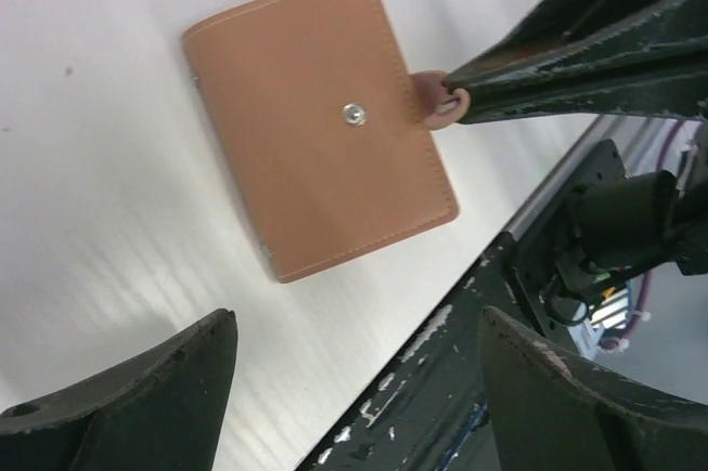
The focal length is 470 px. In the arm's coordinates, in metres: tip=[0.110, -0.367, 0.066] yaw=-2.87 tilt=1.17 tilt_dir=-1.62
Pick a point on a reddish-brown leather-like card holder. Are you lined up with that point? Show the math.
Reddish-brown leather-like card holder: pixel (305, 86)
Going straight down, the gripper lands at: (270, 326)
Error right in the picture ≈ -0.009 m, ignoring height (the point only appears right of the landing spot because of the viewpoint)
Error up in the picture ≈ 0.088 m
Picture right, in the arm's axes = (cos(yaw), sin(yaw)) = (cos(-2.87), sin(-2.87)) = (-0.963, -0.268)
Picture up, in the arm's axes = (-sin(yaw), cos(yaw)) = (0.268, -0.963)
Move = error right × picture right + error up × picture up = -0.009 × (-0.963, -0.268) + 0.088 × (0.268, -0.963) = (0.032, -0.082) m
Goal = tip + move = (0.110, -0.367) + (0.032, -0.082) = (0.142, -0.449) m
Distance to move = √(0.032² + (-0.082)²) = 0.088 m
Lined up (within 0.02 m)? 0.088 ≥ 0.02, so no
